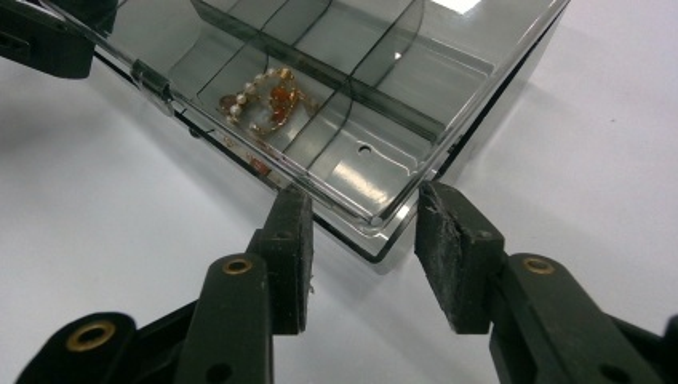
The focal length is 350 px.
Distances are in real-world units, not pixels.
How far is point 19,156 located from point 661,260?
330 millimetres

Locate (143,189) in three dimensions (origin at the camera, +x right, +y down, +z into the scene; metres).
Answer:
(-0.105, -0.001, 0.185)

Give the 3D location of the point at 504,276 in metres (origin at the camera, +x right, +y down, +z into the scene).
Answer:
(0.033, 0.017, 0.068)

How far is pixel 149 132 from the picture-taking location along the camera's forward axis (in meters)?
0.200

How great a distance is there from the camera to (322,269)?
150mm

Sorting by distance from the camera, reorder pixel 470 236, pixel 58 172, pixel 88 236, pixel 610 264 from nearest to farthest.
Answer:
pixel 470 236, pixel 610 264, pixel 88 236, pixel 58 172

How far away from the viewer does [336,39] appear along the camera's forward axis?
7.71 inches

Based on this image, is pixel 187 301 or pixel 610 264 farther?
pixel 187 301

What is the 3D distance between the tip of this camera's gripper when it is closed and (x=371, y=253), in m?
0.015

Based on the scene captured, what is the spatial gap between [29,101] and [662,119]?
1.165ft

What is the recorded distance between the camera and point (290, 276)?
0.071 meters

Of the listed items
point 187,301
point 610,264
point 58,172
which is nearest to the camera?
point 610,264

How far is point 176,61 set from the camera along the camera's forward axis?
214 mm

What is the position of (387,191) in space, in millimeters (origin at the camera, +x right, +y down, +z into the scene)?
(22, 0, 157)

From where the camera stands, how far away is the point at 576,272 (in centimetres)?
13.1

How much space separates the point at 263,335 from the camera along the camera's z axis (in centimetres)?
5.2

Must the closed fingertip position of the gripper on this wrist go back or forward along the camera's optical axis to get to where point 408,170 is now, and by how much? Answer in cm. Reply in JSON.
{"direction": "forward", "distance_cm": 4.6}

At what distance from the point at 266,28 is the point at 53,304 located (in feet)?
0.569

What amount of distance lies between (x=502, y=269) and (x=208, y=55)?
20.5 cm

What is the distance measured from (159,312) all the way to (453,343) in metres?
0.128

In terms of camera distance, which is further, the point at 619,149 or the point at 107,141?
the point at 107,141

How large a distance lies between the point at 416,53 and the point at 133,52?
15.4 centimetres

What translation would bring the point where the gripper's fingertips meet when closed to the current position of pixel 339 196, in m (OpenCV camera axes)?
(-0.008, -0.005, 0.044)

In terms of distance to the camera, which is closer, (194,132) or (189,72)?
(194,132)

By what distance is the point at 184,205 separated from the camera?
177 mm

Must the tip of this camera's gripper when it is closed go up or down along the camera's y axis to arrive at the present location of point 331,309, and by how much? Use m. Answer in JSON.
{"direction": "down", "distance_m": 0.042}

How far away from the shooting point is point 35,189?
20.0 cm
